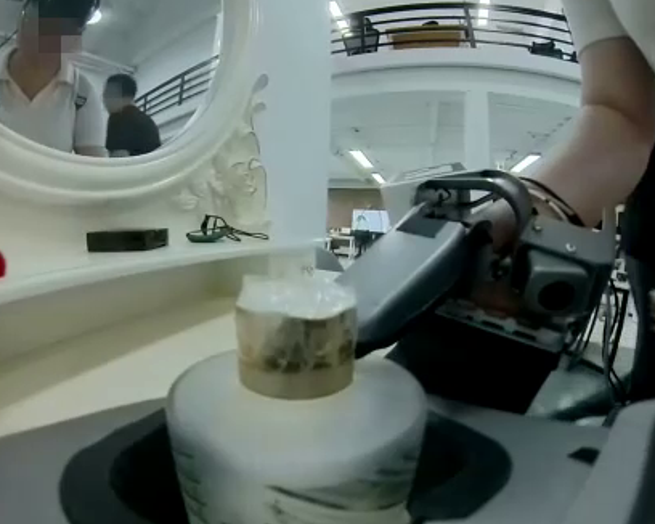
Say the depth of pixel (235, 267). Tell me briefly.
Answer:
Roughly 342 millimeters.
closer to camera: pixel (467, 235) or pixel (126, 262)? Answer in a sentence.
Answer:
The closer one is pixel (467, 235).
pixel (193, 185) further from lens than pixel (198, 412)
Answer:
Yes.
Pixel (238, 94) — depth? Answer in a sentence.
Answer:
Pixel (238, 94) sits about 359 millimeters away.
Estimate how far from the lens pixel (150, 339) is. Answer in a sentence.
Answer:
It's roughly 194 millimeters from the lens.
